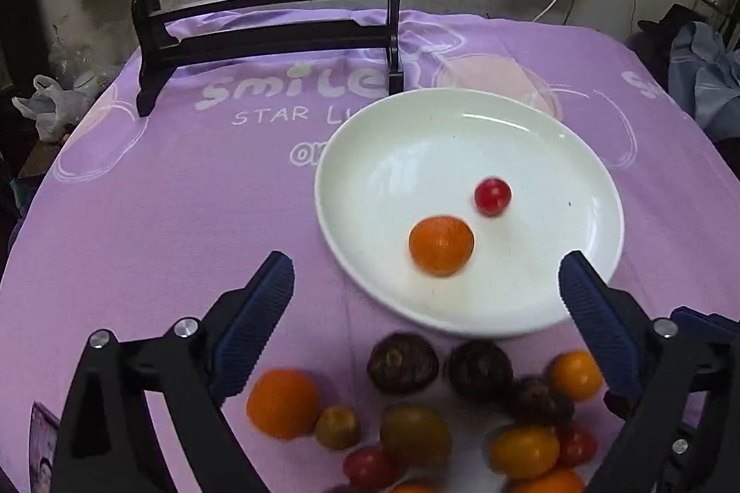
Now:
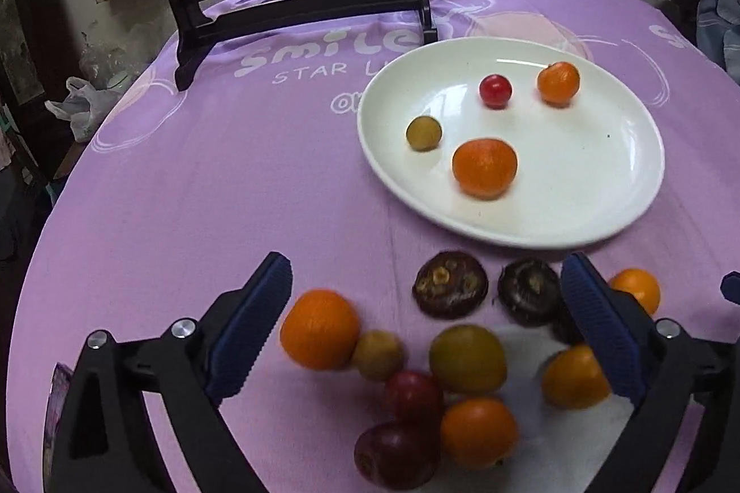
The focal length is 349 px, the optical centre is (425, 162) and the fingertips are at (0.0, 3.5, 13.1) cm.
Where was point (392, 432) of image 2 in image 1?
out of view
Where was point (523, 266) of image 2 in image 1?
[472, 348]
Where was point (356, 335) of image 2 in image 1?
[316, 411]
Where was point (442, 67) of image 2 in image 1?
[405, 121]
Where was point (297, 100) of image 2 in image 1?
[256, 148]
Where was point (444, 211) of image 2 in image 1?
[397, 294]
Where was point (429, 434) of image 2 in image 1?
out of view
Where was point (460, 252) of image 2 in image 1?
[413, 334]
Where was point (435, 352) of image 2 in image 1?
[386, 430]
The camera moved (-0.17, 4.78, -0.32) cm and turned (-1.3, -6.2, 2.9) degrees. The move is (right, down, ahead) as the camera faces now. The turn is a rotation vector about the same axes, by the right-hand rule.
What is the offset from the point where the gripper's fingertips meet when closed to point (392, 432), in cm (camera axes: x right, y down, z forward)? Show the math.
In image 1: out of view, so can't triangulate
Estimated depth ≈ 12.1 cm
Right of the camera ≈ -1.5 cm
Down from the camera ≈ 12.1 cm
Offset = (right, down, depth) - fingertips = (-1.5, 12.1, 12.1) - (0.0, 3.5, 13.1) = (-1.5, 8.6, -1.0) cm
Between the fingers? no
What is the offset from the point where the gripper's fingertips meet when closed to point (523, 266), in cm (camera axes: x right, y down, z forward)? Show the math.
In image 1: (472, 348)
Lens distortion: too large to triangulate
Estimated depth ≈ 19.1 cm
Right of the camera ≈ 5.7 cm
Down from the camera ≈ 6.0 cm
Offset = (right, down, depth) - fingertips = (5.7, 6.0, 19.1) - (0.0, 3.5, 13.1) = (5.7, 2.5, 6.0) cm
Between the fingers? no
